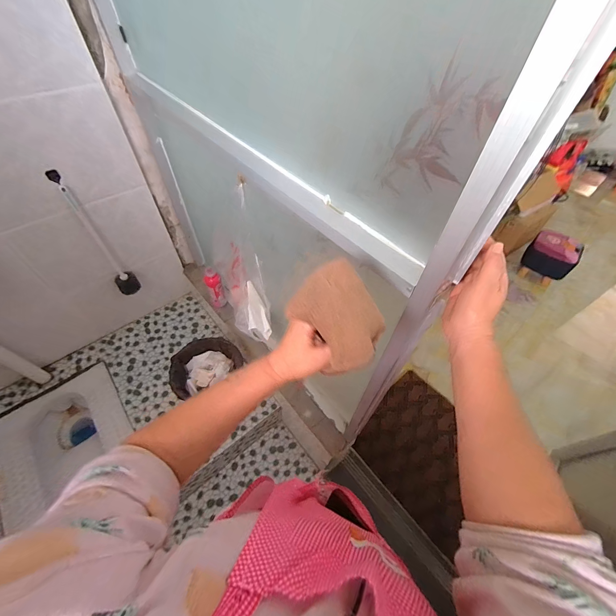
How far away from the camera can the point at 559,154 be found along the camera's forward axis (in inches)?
67.79

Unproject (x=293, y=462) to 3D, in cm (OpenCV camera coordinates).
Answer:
(-6.2, 67.9, 128.9)

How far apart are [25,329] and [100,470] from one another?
1.214m

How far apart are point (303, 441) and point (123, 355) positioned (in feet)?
3.011

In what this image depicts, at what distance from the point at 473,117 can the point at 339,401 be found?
923mm

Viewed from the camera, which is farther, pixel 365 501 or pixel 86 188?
pixel 365 501

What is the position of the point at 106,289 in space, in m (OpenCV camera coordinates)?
(-0.851, -0.078, 1.235)

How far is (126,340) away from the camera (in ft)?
4.492

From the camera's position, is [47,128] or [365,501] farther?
[365,501]

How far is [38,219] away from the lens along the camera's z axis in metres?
0.914

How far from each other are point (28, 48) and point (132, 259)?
0.673 m

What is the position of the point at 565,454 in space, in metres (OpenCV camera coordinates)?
(1.071, 0.608, 1.214)

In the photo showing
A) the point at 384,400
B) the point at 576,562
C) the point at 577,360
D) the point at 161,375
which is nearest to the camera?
the point at 576,562

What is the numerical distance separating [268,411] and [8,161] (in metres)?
1.117

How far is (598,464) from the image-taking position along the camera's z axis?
1063 mm

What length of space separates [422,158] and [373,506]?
1.245m

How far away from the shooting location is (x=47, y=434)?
47.53 inches

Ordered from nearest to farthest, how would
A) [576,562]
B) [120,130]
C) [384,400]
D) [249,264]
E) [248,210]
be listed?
[576,562] < [248,210] < [249,264] < [120,130] < [384,400]

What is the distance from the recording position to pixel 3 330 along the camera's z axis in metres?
1.050

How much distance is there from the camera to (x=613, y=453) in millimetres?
1030

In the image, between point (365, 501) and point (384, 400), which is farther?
point (384, 400)

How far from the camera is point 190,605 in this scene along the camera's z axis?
0.176 metres

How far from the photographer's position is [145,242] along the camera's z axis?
1221 mm
